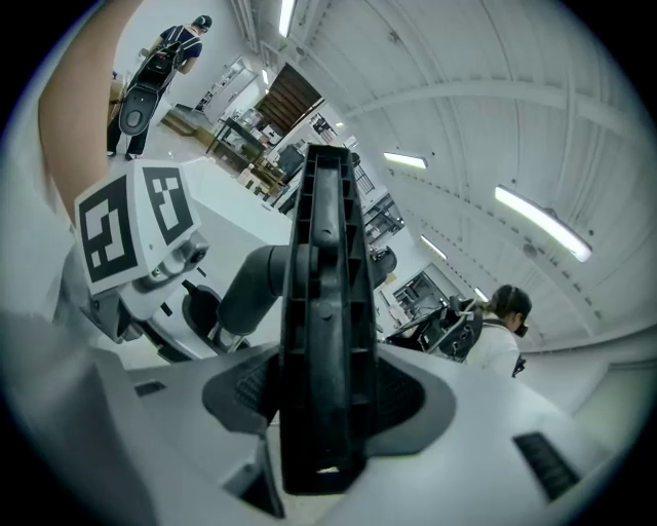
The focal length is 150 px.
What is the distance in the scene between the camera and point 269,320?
4.162 ft

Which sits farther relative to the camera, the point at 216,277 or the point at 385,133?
the point at 385,133

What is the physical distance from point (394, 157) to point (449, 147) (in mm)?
1142

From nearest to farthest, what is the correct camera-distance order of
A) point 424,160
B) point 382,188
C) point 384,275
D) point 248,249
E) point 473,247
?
1. point 248,249
2. point 384,275
3. point 424,160
4. point 473,247
5. point 382,188

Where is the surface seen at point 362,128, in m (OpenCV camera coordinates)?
(0.826, -3.399, 3.108)

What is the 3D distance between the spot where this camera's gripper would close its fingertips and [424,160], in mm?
2901

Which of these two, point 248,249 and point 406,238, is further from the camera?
point 406,238

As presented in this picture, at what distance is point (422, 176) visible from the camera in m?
2.802

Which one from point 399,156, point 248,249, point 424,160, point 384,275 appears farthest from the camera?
point 399,156

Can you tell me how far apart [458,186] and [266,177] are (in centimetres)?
402.4

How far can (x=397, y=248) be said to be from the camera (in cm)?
519.5

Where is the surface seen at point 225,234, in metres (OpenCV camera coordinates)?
(-0.630, -0.180, 0.823)

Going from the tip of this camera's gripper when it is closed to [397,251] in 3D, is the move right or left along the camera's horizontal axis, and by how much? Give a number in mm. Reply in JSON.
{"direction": "right", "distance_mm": 2408}

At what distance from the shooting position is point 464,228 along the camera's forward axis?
2.675m

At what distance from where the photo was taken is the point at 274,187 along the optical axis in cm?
345.2

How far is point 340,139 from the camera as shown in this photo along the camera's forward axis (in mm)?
3184

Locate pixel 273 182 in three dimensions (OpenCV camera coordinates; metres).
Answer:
(-1.370, -2.000, 3.390)

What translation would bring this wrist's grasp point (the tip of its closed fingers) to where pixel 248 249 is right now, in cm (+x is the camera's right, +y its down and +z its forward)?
(-52.1, -15.3, 83.5)

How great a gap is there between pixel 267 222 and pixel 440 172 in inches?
117.01

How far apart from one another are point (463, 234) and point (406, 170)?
2.044m

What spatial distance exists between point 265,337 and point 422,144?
347.7 cm

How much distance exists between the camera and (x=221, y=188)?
0.927 m

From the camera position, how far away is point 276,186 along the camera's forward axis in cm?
348.0

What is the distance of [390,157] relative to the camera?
2.667 metres

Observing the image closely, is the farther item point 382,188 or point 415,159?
point 382,188

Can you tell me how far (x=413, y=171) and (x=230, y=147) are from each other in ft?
13.571
